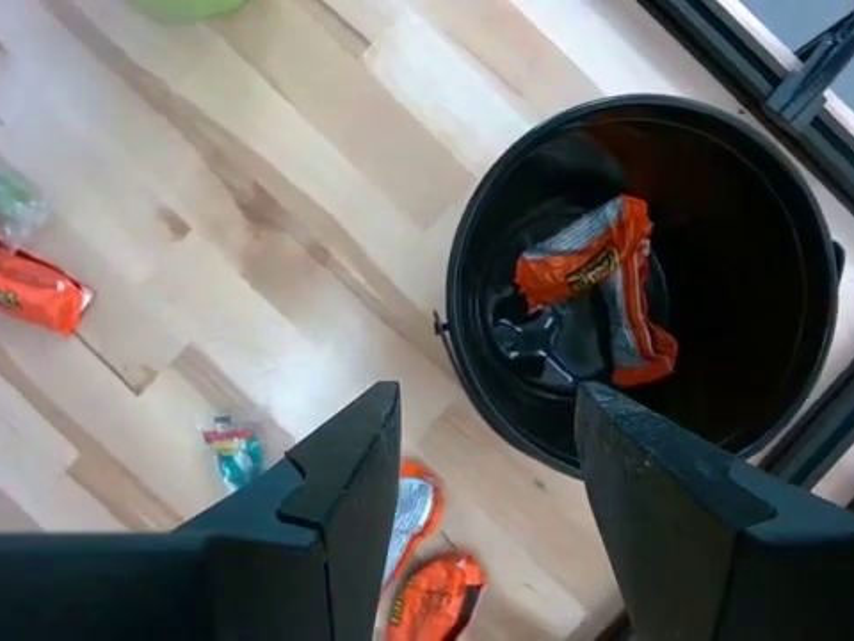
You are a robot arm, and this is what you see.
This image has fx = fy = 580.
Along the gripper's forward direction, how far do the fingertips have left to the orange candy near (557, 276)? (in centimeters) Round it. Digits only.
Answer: 19
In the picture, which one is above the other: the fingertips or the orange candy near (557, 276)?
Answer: the orange candy near (557, 276)
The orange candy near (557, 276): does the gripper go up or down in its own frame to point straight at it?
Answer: down
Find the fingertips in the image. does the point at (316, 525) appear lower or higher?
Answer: lower
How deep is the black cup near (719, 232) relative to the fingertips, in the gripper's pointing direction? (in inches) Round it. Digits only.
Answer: 7
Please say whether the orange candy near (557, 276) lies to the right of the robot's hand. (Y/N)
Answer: Y
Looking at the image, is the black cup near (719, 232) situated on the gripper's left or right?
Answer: right
